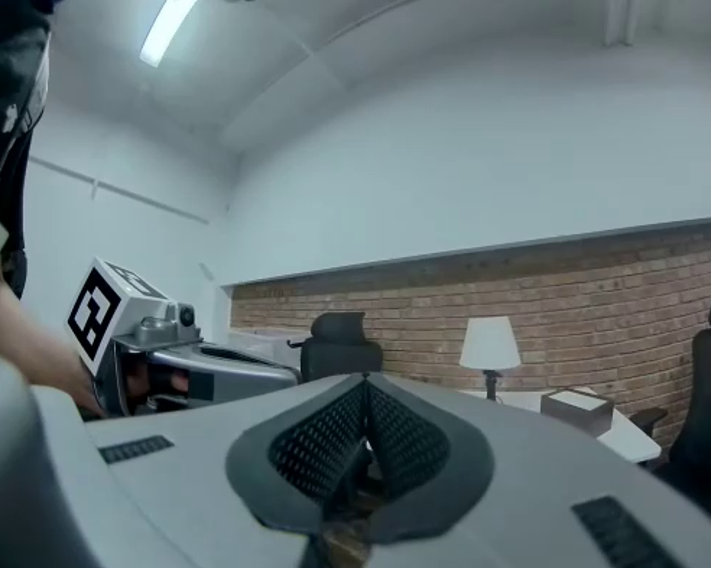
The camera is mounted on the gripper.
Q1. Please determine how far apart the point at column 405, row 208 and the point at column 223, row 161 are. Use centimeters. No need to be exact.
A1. 256 centimeters.

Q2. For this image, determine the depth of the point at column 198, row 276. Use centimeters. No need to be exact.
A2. 212 centimeters.

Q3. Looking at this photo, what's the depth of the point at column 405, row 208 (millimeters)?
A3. 1125 millimeters.

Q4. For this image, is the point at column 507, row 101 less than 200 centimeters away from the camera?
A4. Yes.

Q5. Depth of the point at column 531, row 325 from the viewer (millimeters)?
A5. 837 millimeters.

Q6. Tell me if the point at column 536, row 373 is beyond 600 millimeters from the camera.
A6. Yes.

